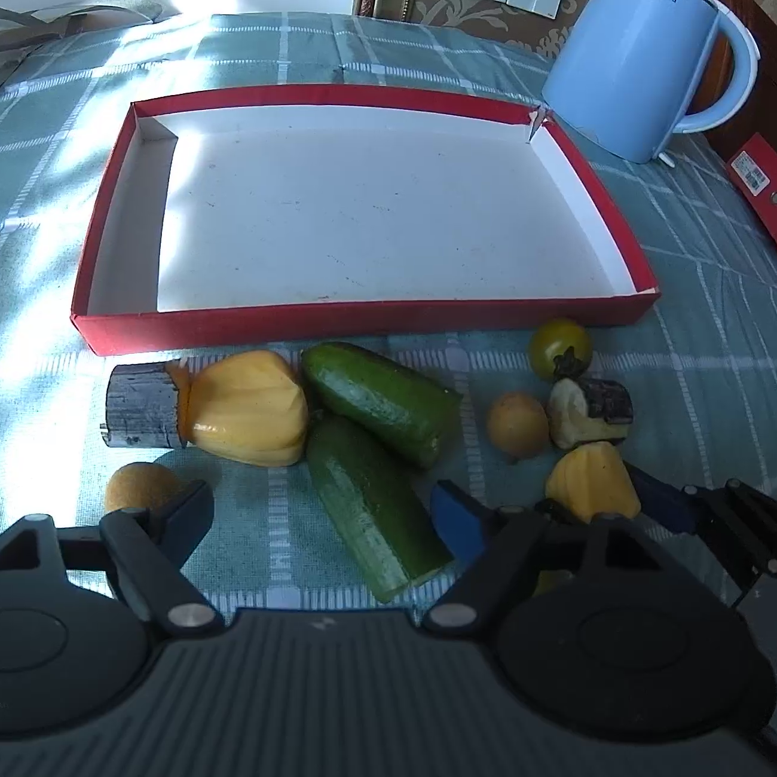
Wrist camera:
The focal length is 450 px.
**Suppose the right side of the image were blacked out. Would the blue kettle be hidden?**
yes

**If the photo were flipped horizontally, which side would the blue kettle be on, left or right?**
left

